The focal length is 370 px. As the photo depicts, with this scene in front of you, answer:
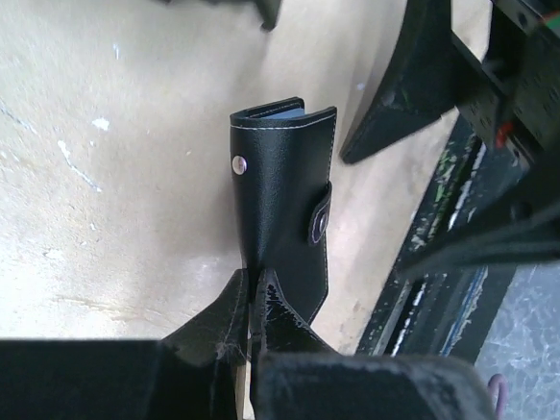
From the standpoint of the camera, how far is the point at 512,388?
404mm

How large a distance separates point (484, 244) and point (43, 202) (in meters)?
0.21

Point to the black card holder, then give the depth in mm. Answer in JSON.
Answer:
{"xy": [282, 204], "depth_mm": 140}

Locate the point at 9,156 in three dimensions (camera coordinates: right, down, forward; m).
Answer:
(-0.128, -0.025, 0.174)

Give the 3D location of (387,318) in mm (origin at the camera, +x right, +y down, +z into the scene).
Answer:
(89, 90, 308)

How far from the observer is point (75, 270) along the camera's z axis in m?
0.20

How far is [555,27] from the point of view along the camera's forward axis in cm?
13.3

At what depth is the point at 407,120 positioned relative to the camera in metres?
0.23

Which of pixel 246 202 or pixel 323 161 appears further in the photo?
pixel 323 161

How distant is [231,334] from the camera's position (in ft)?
0.28

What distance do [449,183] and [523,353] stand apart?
0.23m

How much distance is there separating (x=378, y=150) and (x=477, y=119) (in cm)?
6.1

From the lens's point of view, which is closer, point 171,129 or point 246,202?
point 246,202

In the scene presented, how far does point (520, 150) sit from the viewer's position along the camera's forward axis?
0.634 ft

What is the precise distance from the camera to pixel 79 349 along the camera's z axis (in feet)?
0.11

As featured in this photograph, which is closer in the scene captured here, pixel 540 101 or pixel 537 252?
pixel 540 101

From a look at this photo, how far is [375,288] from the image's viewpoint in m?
0.29

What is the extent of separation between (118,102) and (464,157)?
272 mm
